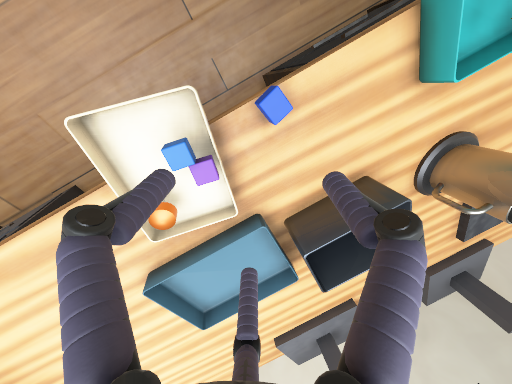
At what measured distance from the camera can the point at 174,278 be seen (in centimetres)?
40.2

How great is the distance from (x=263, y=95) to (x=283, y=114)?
0.038 m

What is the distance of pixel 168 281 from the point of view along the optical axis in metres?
0.403

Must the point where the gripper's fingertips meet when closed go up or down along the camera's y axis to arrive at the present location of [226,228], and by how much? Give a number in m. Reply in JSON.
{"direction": "down", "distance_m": 0.055}

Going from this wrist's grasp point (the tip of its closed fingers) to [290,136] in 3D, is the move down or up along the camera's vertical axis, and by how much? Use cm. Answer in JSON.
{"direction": "up", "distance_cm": 10.8}

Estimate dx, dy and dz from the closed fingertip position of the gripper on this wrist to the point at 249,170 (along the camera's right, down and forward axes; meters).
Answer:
(-0.007, -0.054, 0.196)

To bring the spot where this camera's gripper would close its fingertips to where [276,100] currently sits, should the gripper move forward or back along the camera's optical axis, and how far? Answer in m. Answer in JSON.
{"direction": "forward", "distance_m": 0.123}

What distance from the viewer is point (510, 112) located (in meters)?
0.398

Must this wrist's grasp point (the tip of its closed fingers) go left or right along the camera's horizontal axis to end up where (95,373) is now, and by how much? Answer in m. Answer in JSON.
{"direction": "left", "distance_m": 0.031}

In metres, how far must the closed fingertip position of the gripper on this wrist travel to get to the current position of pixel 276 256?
0.346

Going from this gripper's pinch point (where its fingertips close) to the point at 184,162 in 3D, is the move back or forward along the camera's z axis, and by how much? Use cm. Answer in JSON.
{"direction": "forward", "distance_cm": 10.4}

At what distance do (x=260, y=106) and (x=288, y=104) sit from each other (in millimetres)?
39

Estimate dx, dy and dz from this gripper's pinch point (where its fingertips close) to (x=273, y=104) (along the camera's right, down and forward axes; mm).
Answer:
(28, -134, 125)

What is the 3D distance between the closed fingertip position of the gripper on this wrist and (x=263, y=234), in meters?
0.282

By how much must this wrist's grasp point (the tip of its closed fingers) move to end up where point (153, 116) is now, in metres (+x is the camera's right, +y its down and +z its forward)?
(-0.132, -0.117, 0.123)

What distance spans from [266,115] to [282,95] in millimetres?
32

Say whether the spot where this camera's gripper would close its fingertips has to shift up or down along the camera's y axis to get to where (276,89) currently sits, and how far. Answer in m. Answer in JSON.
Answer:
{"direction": "up", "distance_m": 0.150}

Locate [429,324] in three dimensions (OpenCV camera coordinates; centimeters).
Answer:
(142.0, 108.5, 155.0)

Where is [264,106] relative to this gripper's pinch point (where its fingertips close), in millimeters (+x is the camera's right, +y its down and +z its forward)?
(16, -131, 123)

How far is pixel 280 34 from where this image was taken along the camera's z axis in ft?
2.792
